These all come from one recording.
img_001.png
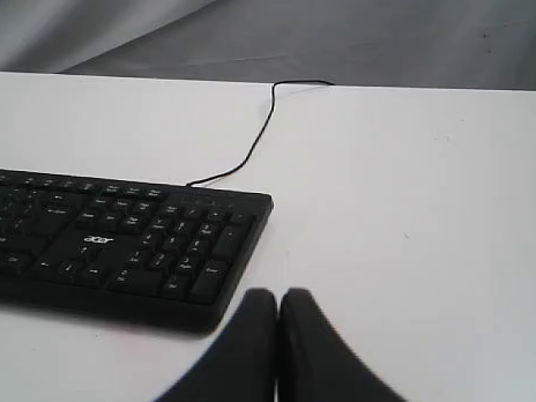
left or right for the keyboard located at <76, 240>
left

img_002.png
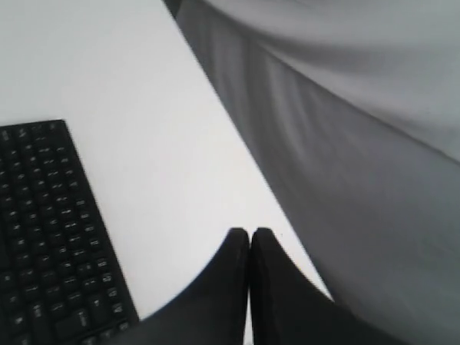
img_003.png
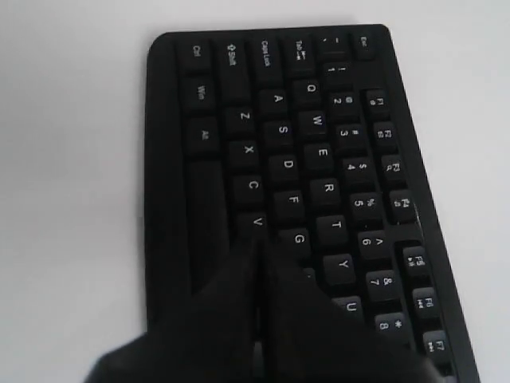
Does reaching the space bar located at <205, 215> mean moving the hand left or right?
left

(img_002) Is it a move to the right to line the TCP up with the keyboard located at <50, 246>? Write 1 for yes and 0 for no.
0

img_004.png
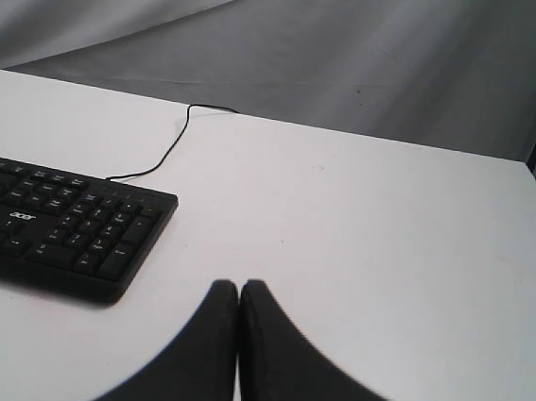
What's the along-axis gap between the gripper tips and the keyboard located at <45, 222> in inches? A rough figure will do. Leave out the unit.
10

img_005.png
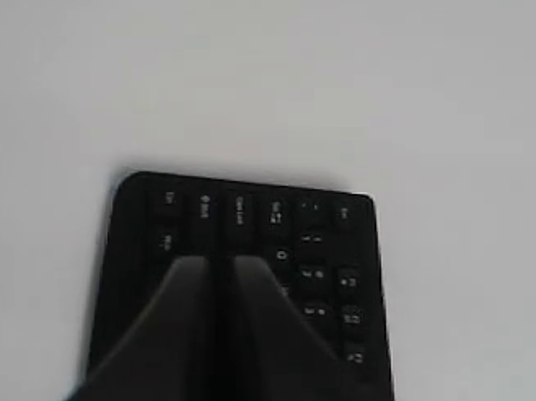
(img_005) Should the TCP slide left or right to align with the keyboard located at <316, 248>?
right

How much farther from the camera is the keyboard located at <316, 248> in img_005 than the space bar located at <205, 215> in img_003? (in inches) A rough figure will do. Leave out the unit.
9

